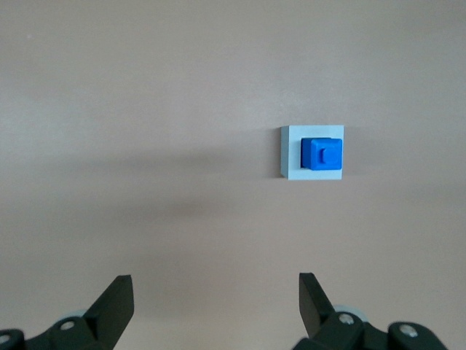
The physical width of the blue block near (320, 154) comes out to 0.064 meters.
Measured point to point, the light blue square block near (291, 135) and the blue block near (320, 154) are 0.072 meters apart.
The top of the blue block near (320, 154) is 0.141 meters above the table.
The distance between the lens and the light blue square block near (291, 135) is 0.461 meters.
